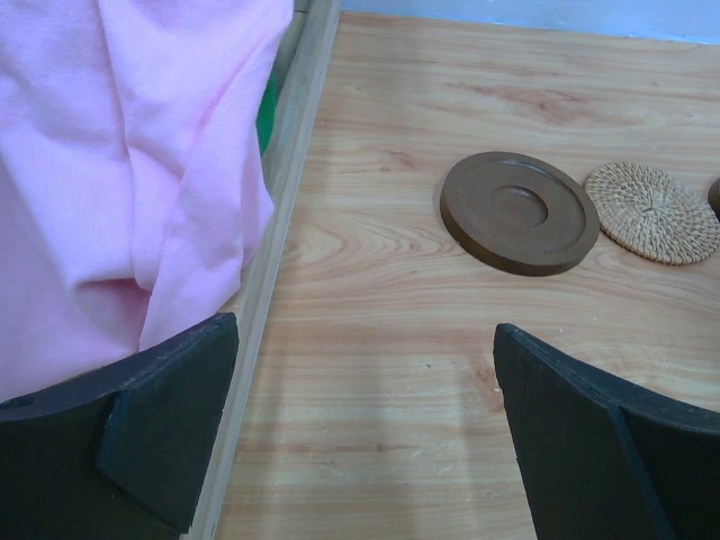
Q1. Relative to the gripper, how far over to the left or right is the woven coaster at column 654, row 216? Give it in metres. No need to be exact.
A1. 0.21 m right

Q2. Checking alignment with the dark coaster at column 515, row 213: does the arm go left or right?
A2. right

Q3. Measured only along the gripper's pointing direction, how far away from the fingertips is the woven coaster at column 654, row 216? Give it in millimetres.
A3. 158 mm

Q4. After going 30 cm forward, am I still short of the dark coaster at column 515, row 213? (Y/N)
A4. N

